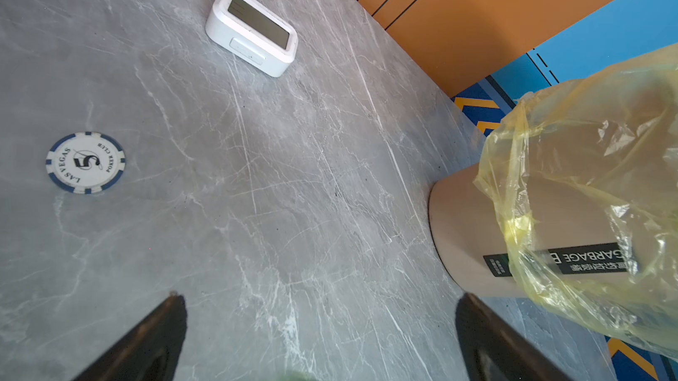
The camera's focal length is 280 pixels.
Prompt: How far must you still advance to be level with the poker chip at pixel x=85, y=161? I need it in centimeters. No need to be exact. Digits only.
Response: 10

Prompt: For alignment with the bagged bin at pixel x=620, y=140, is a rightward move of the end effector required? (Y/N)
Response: Y

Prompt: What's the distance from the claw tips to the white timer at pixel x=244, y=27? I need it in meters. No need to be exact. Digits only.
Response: 0.25

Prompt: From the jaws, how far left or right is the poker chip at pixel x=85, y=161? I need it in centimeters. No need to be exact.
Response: 15 left

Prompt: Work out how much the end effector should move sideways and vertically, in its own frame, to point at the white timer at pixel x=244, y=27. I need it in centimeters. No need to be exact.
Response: 7 left / 7 up

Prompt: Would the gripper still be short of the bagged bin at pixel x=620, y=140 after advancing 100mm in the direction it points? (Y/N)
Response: Y

